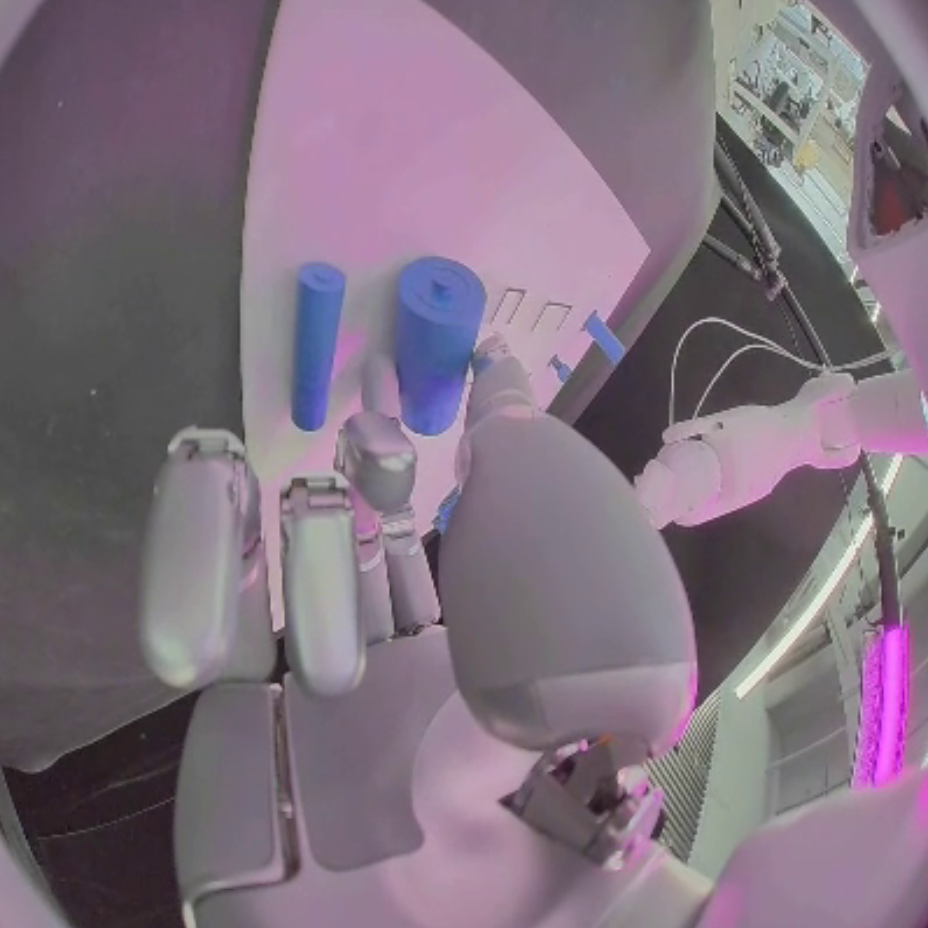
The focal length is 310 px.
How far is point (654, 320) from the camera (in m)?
0.621
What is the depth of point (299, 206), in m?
0.071
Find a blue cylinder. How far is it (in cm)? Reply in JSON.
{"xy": [318, 285], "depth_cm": 7.9}
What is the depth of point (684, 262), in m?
0.498
